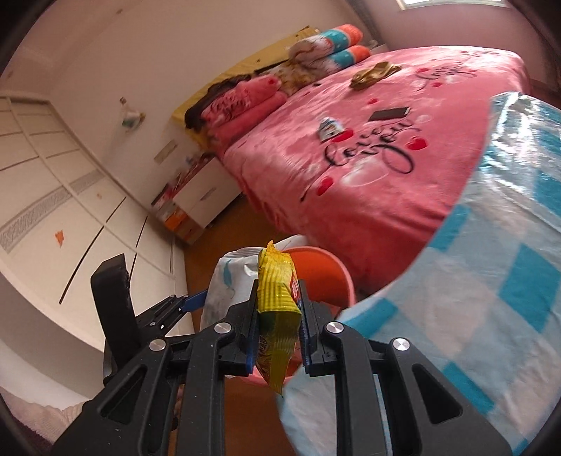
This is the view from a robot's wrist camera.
- lens-to-smooth plastic bin at pixel <323, 274> distance: 36.1 centimeters.
- distance from camera to the spot at pixel <140, 114>: 142.0 centimeters.
- depth reading for the spot at pixel <439, 100>: 41.4 centimeters.
